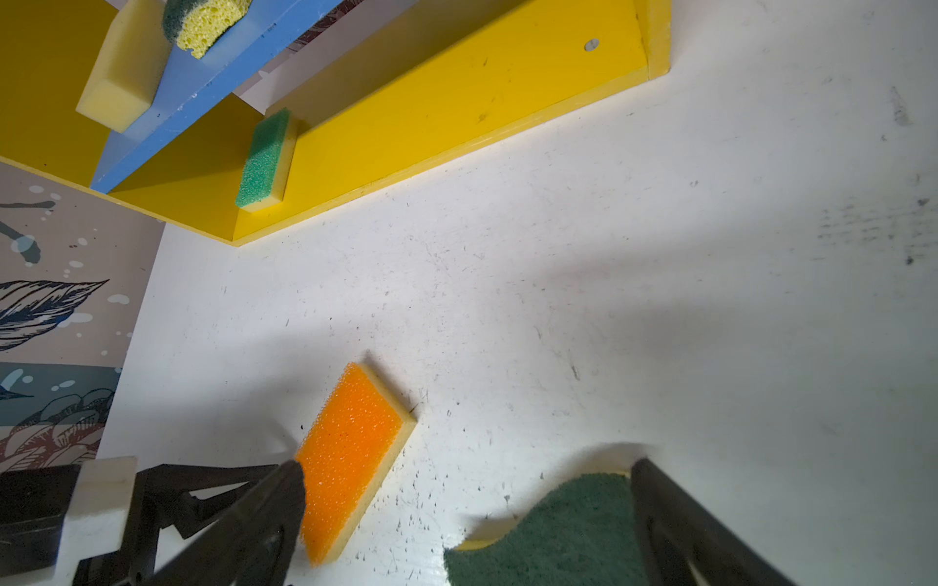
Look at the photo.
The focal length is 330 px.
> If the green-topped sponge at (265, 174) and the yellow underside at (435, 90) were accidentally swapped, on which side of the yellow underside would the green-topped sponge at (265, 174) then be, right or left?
Right
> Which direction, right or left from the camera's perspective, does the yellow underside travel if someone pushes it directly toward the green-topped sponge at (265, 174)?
Left
